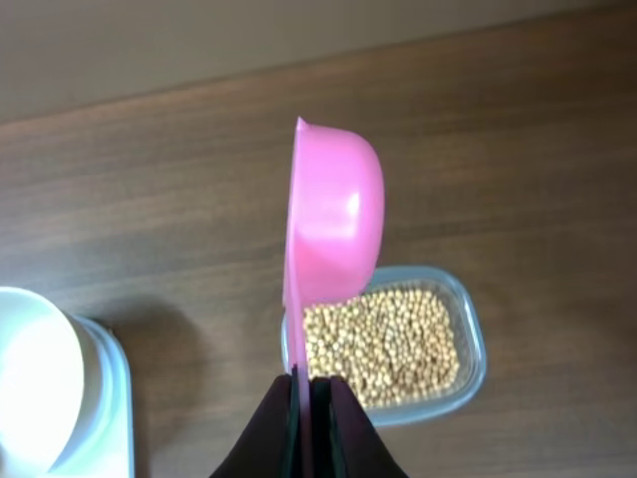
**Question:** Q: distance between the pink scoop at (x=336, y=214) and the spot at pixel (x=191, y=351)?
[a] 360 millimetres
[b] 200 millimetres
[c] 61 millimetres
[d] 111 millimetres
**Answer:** a

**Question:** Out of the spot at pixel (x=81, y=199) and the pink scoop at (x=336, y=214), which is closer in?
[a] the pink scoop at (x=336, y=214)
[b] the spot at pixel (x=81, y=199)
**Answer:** a

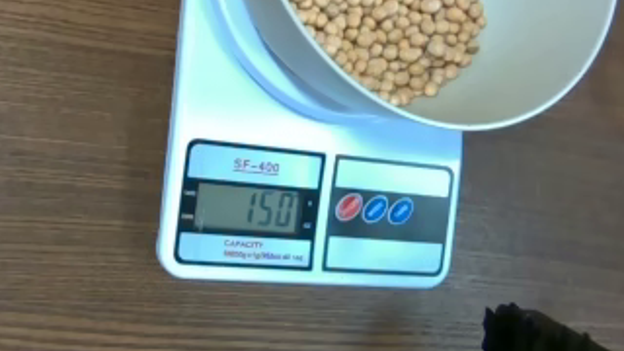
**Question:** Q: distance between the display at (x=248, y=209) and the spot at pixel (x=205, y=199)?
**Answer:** 21 millimetres.

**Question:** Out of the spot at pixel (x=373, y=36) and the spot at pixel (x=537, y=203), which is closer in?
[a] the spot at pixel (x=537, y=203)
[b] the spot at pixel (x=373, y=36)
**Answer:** b

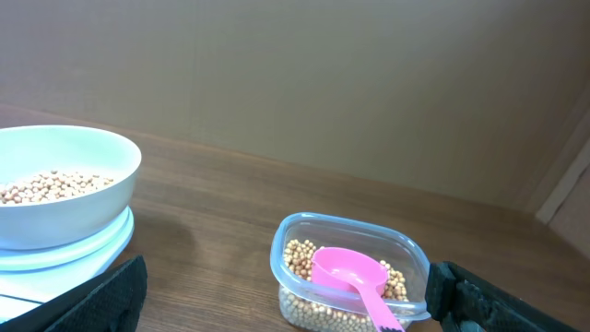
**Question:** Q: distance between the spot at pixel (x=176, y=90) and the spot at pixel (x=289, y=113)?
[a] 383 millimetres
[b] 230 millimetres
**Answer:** b

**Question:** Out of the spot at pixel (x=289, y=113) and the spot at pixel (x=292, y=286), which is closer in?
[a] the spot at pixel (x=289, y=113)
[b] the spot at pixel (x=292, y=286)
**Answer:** b

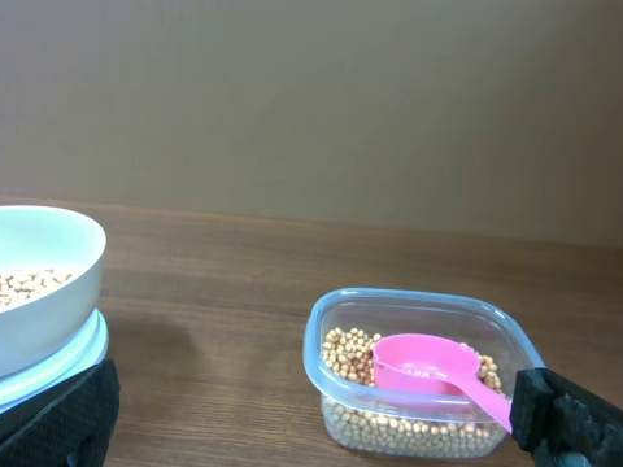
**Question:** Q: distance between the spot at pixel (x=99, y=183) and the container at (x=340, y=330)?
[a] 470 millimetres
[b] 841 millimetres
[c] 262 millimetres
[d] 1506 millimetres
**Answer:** a

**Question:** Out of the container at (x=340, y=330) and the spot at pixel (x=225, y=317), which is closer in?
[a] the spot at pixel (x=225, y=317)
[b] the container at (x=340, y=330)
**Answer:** b

